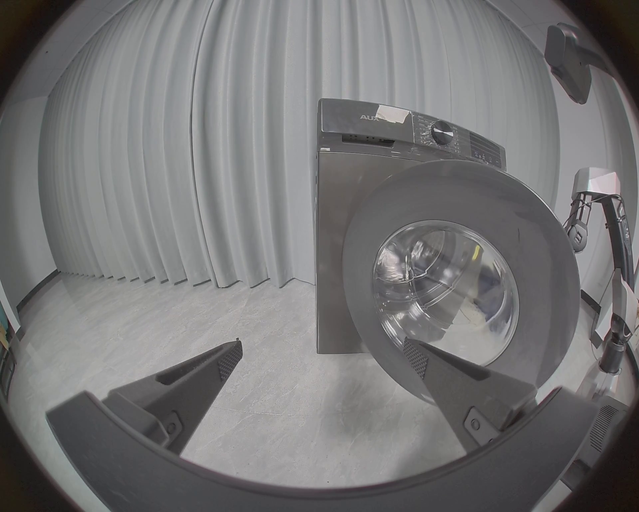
What distance is the spot at (190, 189) from the camera at, in centimeters? A rough figure will do. -> 78 cm
Please compute the straight-line distance between the spot at (325, 411) and the spot at (346, 412). Give it in centimeters. A rough figure will do. -> 7 cm
What's the length of the vector from the spot at (166, 200) to the spot at (223, 338), in centimeters? A rough figure will do. -> 86 cm
What's the length of the vector from the spot at (283, 296) to the spot at (190, 189), in centimeters? A rough figure will do. -> 81 cm
